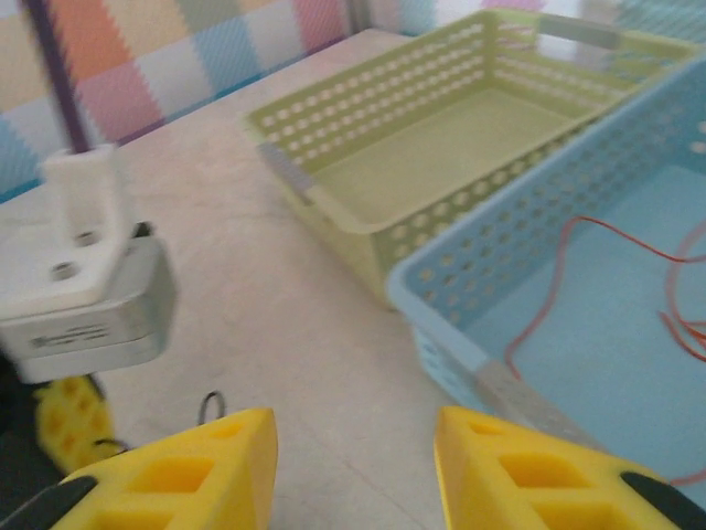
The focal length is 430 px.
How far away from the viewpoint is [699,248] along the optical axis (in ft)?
0.91

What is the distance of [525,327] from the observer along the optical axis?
26.3 centimetres

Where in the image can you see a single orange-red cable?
[618,231]

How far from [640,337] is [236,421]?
24.8 centimetres

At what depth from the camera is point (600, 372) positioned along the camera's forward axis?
0.23 m

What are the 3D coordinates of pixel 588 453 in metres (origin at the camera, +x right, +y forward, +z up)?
(0.039, 0.070, -0.030)

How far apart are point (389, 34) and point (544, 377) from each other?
60.2 centimetres

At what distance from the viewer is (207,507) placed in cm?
5.8

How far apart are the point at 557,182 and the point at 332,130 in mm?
226

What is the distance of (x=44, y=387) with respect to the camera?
0.16 meters

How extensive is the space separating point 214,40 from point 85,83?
18.9cm

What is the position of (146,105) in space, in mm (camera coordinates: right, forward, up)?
(-292, 624, 234)

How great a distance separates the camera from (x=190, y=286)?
0.35m

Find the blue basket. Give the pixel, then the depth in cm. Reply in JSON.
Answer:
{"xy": [485, 387], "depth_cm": 16.0}

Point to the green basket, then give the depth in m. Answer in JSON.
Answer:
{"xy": [441, 145], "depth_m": 0.420}

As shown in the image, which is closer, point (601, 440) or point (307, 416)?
point (601, 440)

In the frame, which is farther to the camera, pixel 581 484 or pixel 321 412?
pixel 321 412

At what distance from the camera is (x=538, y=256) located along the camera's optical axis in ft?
0.93

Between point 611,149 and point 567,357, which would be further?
point 611,149

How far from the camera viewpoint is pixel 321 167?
427 millimetres
